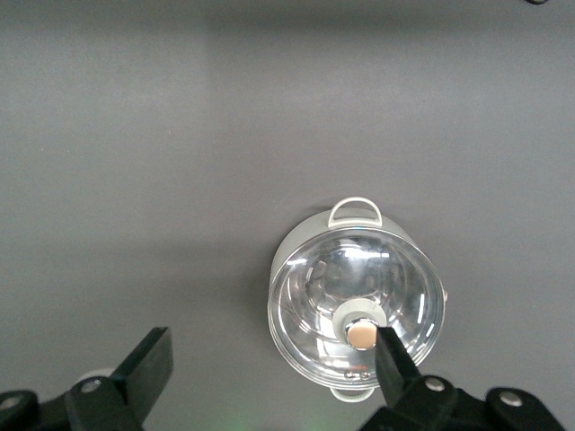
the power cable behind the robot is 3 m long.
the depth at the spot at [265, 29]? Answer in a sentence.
That's 52.3 cm.

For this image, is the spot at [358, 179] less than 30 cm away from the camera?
no

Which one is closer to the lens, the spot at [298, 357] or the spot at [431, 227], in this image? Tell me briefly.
The spot at [298, 357].

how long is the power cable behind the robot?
it's 3 m long.

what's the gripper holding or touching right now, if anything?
it doesn't look like it's holding anything, though one finger is right by the lid's knob and it's hard to tell if they touch.

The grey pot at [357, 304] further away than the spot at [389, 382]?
yes

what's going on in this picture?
a pale pot with a clear lid sits on a plain grey surface, with two black gripper fingers reaching in from the bottom.

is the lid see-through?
yes, you can see right through it.

